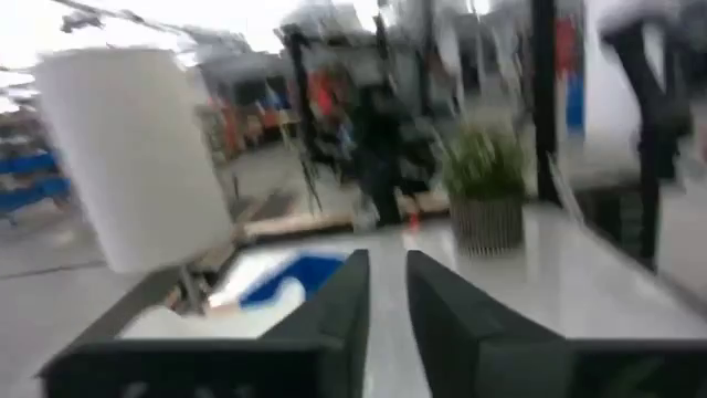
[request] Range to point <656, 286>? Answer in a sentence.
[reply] It's roughly 39.7 centimeters from the lens.
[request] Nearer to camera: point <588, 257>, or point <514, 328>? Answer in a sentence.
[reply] Pretty sure it's point <514, 328>.
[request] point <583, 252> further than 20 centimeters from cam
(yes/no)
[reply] Yes
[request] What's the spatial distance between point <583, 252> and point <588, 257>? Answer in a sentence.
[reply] My estimate is 1.0 centimeters.
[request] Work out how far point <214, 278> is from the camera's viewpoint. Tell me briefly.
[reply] Maybe 67.0 centimeters.
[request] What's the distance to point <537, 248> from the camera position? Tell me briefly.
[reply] Looks like 51.3 centimeters.
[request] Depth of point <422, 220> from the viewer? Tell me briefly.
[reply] About 67.0 centimeters from the camera.
